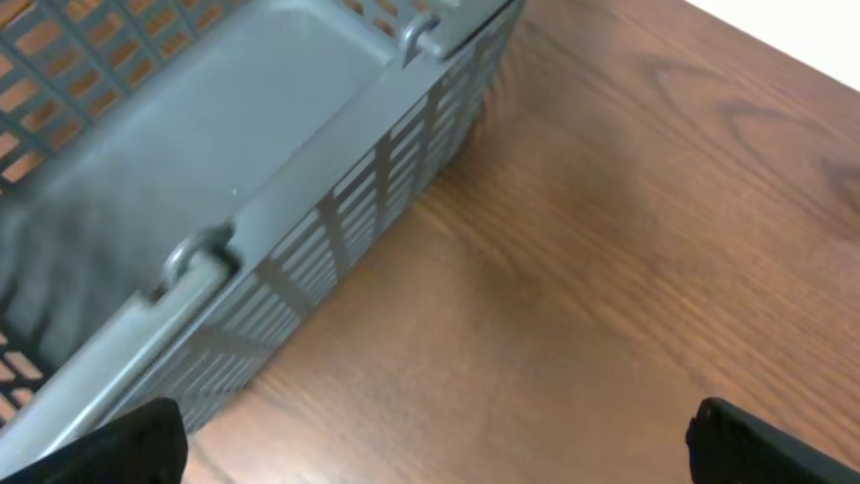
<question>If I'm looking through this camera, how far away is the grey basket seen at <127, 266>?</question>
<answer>15.5 in</answer>
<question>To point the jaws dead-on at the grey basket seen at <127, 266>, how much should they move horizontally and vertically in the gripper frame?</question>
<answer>left by 9.2 in and down by 4.6 in</answer>
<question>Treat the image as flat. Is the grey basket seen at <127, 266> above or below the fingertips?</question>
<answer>above</answer>
